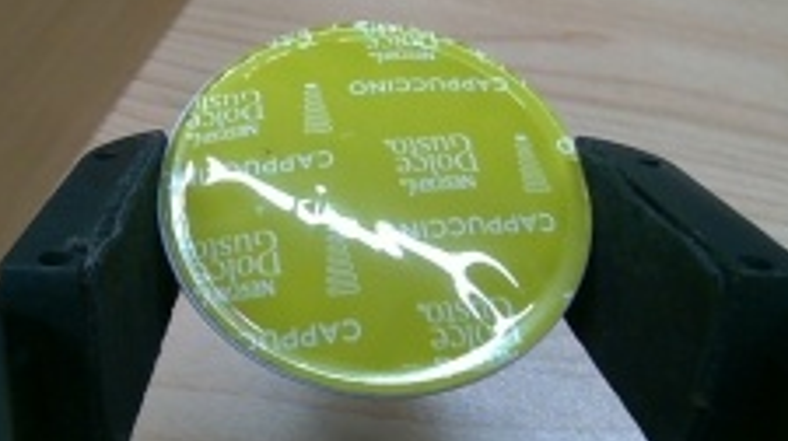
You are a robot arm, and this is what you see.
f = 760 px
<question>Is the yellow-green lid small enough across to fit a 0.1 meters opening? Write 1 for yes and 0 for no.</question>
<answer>1</answer>
